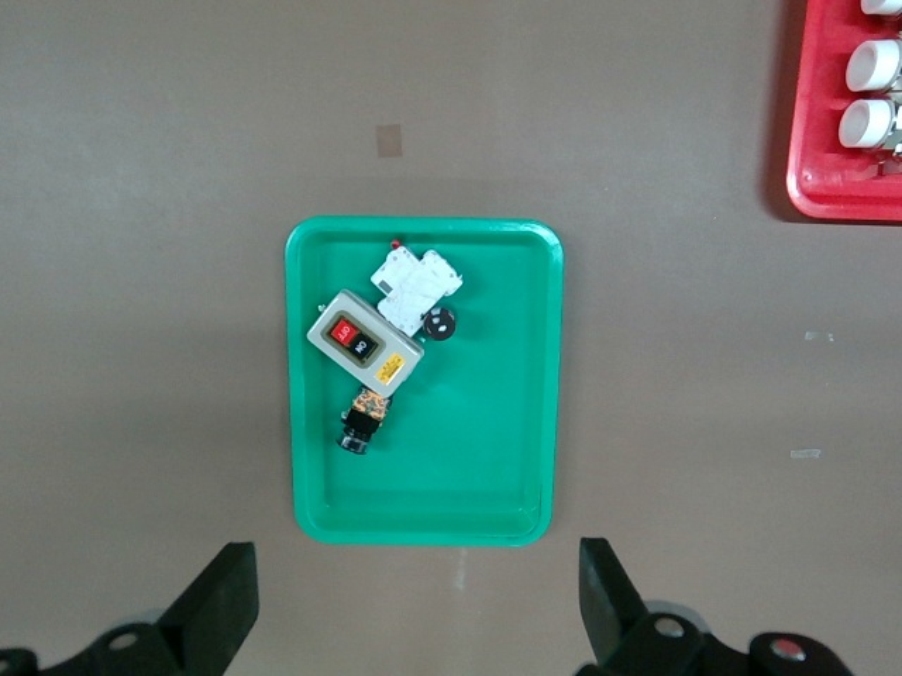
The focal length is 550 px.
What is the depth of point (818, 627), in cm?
61.4
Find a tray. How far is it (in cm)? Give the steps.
Pixel: (455, 471)
Endpoints: (419, 543), (425, 218)
Size in the image = √((425 - 419)² + (543 - 218)²) = 325 px
True size ≈ 33.3 cm
Depth = focal length × true size / size in the image = 550 × 33.3 / 325 = 56.4 cm
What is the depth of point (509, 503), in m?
0.586
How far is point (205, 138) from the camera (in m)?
0.522
